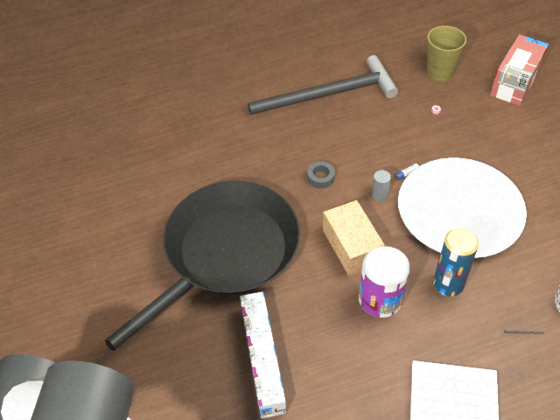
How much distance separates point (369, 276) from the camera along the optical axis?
1.121 m

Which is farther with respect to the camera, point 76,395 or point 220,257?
point 220,257

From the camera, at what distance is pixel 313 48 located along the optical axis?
161.5 centimetres

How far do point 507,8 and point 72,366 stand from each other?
54.61 inches

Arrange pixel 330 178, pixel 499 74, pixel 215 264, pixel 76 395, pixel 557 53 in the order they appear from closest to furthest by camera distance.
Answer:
1. pixel 76 395
2. pixel 215 264
3. pixel 330 178
4. pixel 499 74
5. pixel 557 53

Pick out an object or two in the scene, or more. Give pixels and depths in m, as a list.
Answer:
- can [455,262]: 1.133 m

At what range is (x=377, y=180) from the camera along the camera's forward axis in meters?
1.307

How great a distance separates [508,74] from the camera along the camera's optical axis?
1.448 meters

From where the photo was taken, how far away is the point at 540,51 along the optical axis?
4.871 feet

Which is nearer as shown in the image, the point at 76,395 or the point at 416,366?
the point at 76,395

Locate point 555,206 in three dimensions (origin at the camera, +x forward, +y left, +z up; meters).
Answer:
(1.329, -0.510, 0.006)

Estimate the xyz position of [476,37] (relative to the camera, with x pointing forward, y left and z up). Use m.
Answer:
(1.624, -0.445, 0.391)

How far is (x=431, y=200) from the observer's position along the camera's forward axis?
1.340 metres

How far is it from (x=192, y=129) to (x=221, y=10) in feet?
1.281

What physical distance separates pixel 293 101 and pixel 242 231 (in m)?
0.337

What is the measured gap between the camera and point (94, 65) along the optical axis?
159.9 cm

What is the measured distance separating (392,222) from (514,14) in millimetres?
685

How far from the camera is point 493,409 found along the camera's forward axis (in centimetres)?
108.3
